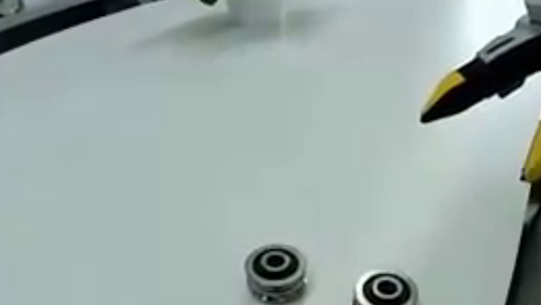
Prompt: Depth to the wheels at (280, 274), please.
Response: 284 mm

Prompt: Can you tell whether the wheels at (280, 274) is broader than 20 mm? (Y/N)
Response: Y

